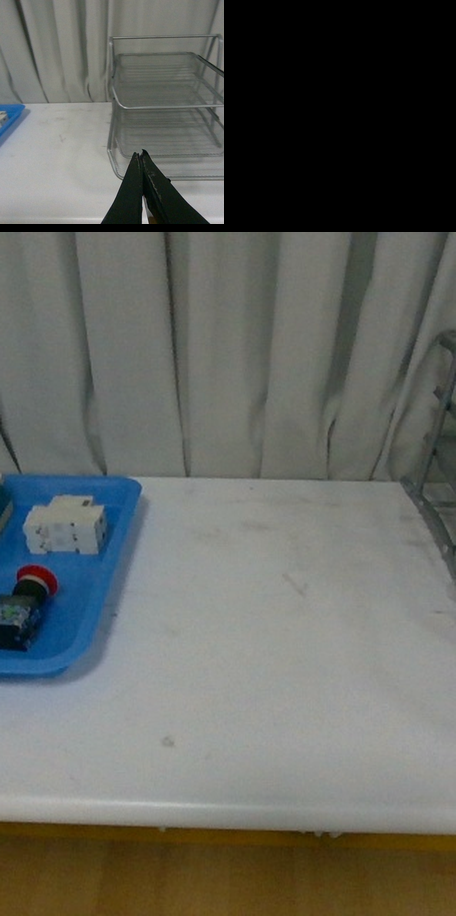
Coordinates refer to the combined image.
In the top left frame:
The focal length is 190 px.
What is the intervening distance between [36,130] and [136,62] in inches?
16.29

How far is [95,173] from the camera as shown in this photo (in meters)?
0.442

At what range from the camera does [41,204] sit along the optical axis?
380 mm

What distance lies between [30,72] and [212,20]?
0.631 m

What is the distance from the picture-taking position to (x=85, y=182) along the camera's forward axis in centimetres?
42.1

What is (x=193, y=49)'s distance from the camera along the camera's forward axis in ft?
2.103

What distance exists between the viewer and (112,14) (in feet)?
1.856

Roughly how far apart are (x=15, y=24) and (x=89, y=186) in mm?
528

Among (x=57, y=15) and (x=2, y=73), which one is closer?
(x=57, y=15)

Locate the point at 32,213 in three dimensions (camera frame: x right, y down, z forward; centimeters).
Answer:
(-15.6, 20.1, 36.4)

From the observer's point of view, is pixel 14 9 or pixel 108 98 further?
pixel 108 98

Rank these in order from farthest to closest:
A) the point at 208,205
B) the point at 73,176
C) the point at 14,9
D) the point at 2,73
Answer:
the point at 2,73 → the point at 14,9 → the point at 73,176 → the point at 208,205

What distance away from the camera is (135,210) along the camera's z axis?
6.1 cm

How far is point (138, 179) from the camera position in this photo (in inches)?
2.97

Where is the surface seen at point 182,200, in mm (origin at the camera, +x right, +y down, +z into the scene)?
(25, 32, 65)

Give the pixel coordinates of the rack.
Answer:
[173, 93]

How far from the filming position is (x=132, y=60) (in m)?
0.665

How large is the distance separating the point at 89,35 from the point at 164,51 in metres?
0.264
